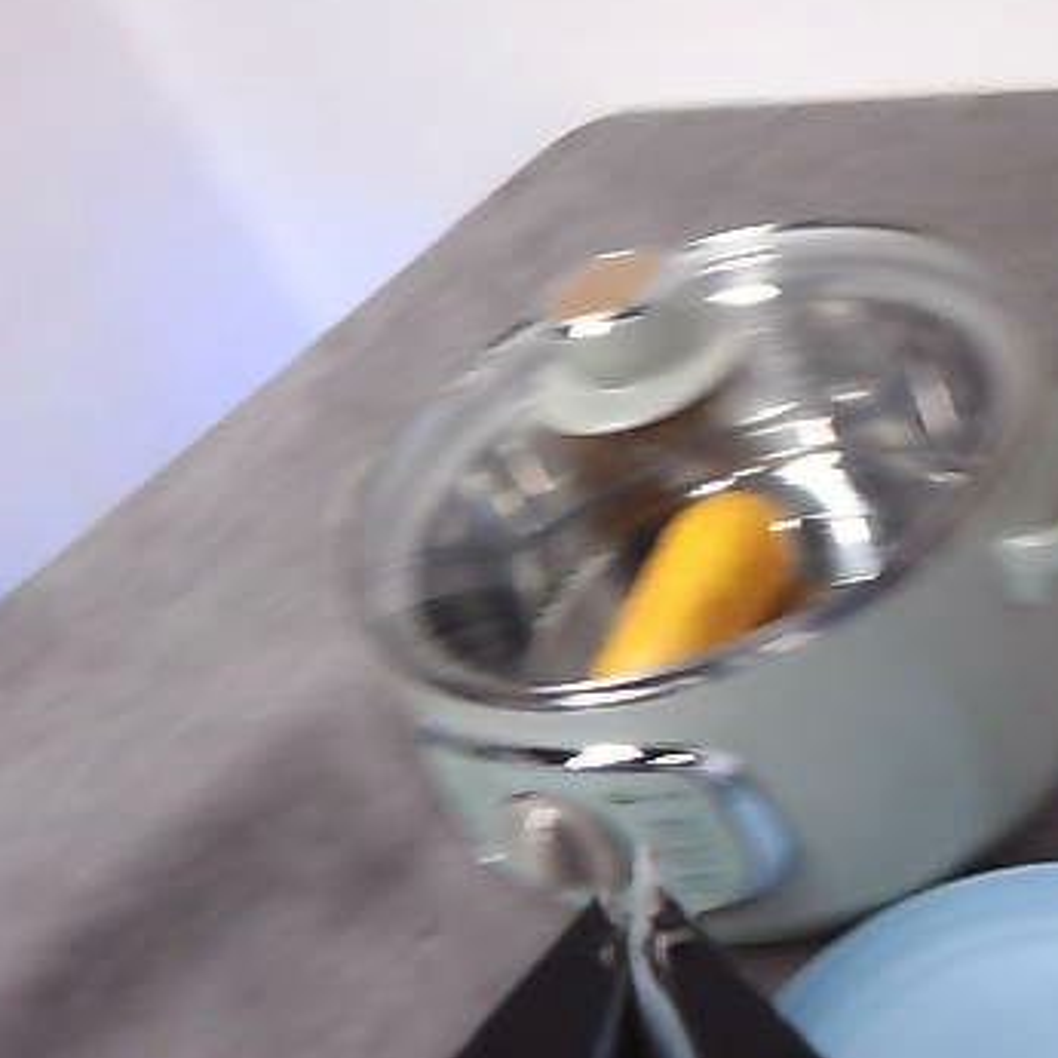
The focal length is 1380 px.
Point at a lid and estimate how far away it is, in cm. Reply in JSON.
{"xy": [832, 372], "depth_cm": 51.0}
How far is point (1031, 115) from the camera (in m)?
0.820
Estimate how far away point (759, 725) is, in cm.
37.6
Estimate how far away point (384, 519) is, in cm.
49.8
